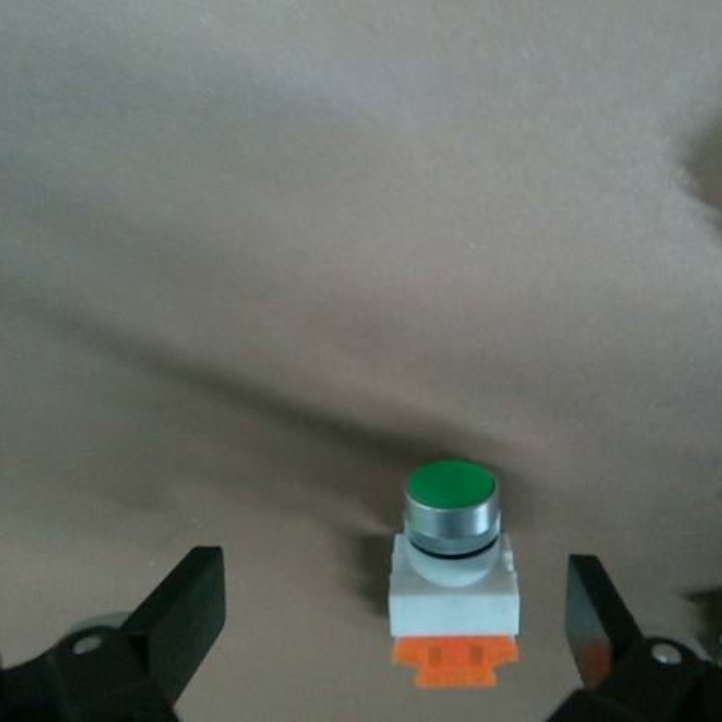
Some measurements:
lateral correction for the green button near [453, 579]	Right.
the green button near [453, 579] camera distance	15.6 cm.
